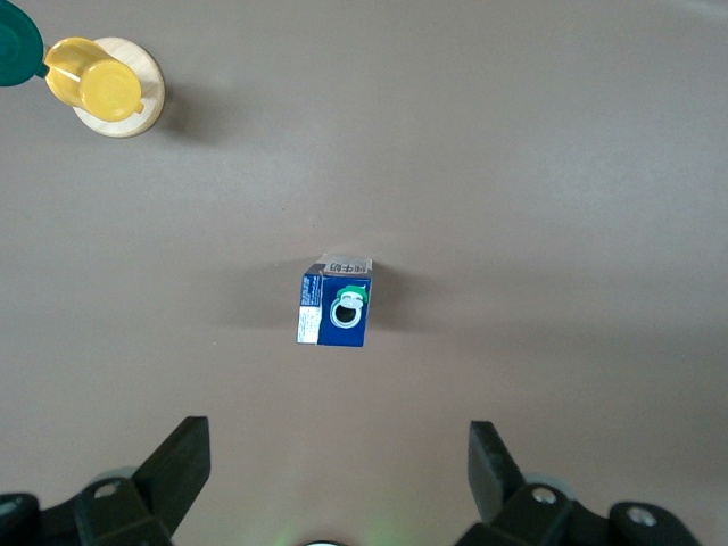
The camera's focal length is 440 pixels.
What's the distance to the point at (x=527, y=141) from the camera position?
61.8 centimetres

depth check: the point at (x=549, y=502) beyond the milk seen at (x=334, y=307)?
nope

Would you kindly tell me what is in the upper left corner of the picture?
It is a yellow, cup-like object with a green round part and a pale disc.

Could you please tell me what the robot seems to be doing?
Possibly reaching to pick something up

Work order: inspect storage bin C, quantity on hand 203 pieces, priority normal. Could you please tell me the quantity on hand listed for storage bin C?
The quantity on hand for storage bin C is 203 pieces.

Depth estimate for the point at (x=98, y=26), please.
60.6 centimetres

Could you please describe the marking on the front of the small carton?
A white ring with green on top

